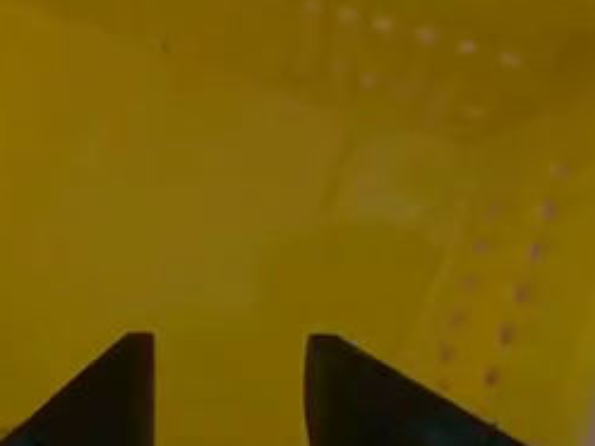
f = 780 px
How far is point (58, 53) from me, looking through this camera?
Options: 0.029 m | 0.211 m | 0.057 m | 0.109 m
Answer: 0.211 m
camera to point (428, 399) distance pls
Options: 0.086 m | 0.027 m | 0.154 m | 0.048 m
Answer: 0.086 m
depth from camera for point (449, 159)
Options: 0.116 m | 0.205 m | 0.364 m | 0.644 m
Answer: 0.205 m
